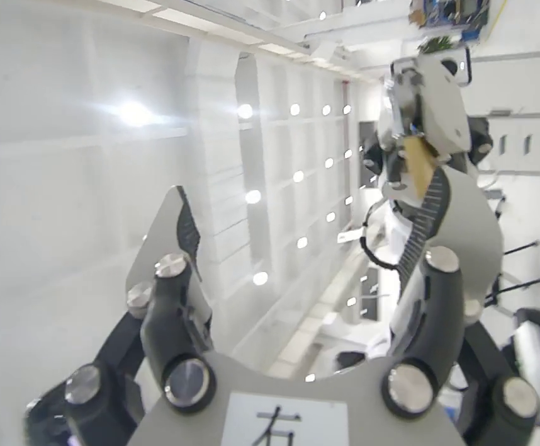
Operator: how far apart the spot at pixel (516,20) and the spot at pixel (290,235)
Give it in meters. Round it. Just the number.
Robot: 5.0
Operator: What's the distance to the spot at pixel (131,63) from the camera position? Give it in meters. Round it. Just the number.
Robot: 3.6
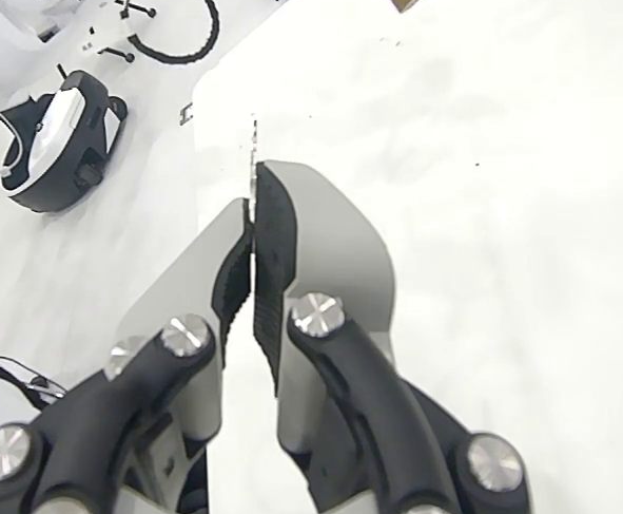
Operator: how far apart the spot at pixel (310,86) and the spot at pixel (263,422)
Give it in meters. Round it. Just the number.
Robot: 0.3
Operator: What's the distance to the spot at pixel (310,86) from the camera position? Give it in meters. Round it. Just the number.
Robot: 0.5
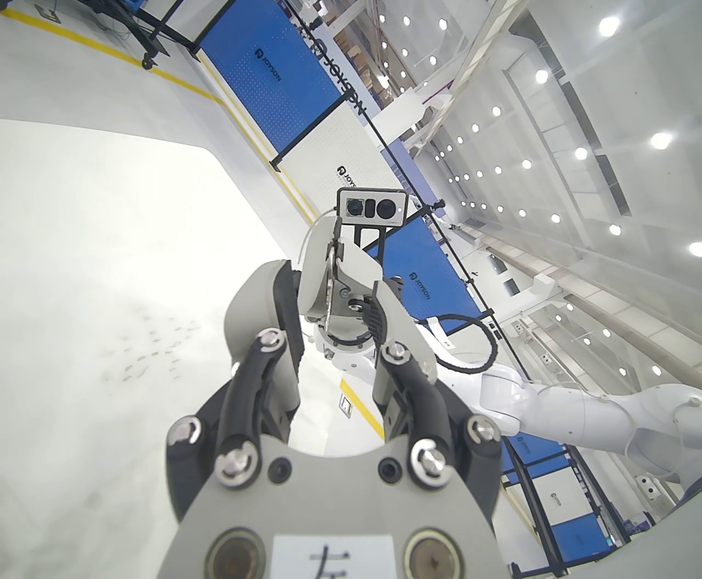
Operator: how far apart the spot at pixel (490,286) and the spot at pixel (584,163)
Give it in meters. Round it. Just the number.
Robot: 3.0
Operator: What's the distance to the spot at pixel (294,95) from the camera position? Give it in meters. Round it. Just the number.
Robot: 2.7
